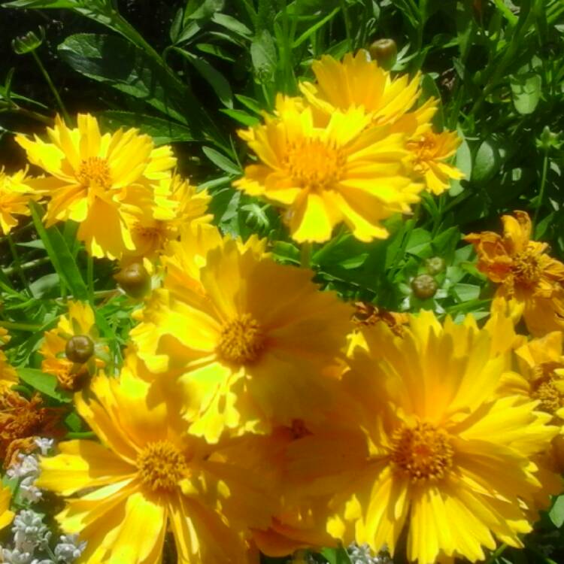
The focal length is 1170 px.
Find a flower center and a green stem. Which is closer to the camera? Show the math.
Flower center: at (422, 452), depth ≈ 27.9 cm
Green stem: at (541, 186), depth ≈ 38.2 cm
Compare the depths: 27.9 < 38.2
Answer: flower center
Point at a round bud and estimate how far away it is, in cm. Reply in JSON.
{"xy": [134, 280], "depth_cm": 30.8}
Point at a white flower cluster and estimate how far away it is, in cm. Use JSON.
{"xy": [29, 471], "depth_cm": 37.2}
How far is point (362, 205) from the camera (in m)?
0.270
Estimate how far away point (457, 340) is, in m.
0.278
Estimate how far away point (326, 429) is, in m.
0.270
